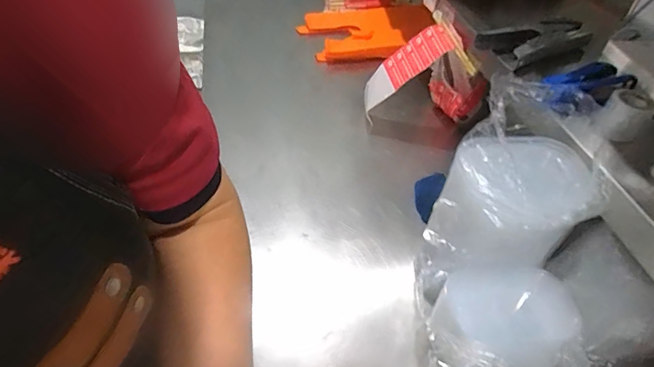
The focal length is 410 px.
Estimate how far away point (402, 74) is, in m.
0.802
